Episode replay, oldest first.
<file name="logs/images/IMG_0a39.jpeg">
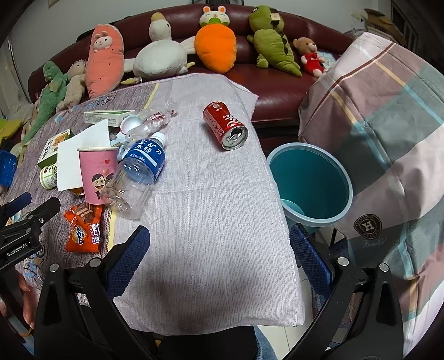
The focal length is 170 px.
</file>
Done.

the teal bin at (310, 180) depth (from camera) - 47.1 cm.
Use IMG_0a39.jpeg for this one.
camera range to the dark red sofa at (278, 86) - 65.3 cm.
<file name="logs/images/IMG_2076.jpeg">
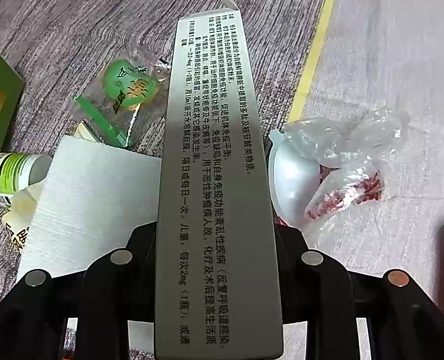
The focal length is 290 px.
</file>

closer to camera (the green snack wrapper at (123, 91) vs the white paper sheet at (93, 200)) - The white paper sheet.
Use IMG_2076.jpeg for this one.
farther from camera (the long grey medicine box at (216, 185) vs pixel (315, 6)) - Pixel (315, 6).
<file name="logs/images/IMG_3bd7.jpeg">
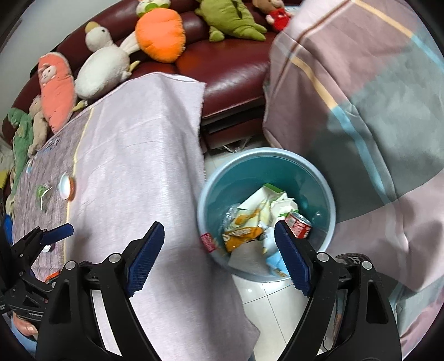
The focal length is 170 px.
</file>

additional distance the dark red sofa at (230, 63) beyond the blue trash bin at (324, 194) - 23.4 cm.
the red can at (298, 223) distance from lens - 28.8 cm.
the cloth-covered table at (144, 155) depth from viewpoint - 26.6 cm.
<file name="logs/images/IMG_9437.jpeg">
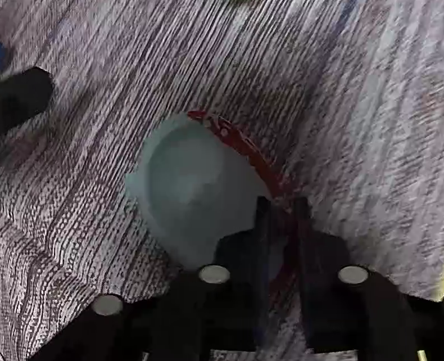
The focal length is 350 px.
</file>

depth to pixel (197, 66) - 15.0 cm.
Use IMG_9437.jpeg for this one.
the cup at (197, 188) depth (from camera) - 12.9 cm.
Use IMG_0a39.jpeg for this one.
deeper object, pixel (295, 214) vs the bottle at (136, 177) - Pixel (295, 214).
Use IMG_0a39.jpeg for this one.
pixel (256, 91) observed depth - 63.1 cm.
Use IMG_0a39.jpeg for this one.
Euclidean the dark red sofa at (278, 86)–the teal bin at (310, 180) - 45.9 cm.
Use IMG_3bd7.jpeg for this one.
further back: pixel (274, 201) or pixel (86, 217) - Pixel (274, 201).
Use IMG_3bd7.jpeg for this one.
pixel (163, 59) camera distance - 60.7 cm.
